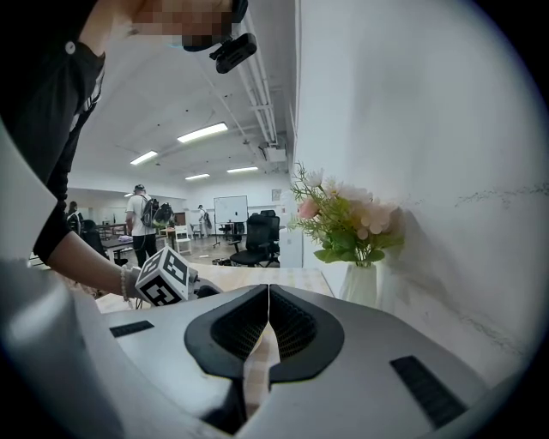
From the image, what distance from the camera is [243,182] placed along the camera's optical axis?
187.05 inches

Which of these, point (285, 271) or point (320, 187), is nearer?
point (320, 187)

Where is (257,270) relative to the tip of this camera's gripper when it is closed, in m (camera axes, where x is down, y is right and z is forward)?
(0.219, -0.071, 0.570)

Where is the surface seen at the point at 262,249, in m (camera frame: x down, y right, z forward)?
(0.492, -0.154, 2.130)

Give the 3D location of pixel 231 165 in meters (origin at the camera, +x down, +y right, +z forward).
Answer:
(-2.152, -1.581, 4.654)

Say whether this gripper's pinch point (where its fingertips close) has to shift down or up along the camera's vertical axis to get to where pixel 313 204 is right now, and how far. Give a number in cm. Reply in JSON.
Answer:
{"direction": "up", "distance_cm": 7.6}

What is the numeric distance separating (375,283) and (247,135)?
4.080 metres

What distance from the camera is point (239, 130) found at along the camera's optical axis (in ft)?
10.245

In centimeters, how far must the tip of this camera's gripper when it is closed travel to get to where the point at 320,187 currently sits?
12.3

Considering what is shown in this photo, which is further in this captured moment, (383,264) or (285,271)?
(285,271)

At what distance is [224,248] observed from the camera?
160.04 inches

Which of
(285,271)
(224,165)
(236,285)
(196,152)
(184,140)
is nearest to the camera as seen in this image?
(236,285)

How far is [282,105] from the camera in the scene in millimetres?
2353

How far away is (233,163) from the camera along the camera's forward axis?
4645mm

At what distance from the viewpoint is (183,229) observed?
3.613m

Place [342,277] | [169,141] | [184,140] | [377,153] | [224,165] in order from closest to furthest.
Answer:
[377,153] → [342,277] → [184,140] → [169,141] → [224,165]

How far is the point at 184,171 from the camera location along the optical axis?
4.617 metres

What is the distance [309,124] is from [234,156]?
178.49 inches

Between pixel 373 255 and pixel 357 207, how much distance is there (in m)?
0.077

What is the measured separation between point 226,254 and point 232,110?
144.71 inches

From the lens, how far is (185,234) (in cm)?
394.2

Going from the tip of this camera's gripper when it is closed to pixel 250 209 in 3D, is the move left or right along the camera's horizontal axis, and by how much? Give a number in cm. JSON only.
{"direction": "left", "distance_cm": 79.9}

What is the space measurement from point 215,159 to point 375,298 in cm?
565.7

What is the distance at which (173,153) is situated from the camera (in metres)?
3.533

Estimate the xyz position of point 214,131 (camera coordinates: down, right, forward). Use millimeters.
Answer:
(-1822, -1168, 2213)

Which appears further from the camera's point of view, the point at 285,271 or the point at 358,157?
the point at 285,271

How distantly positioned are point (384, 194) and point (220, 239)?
551.1 cm
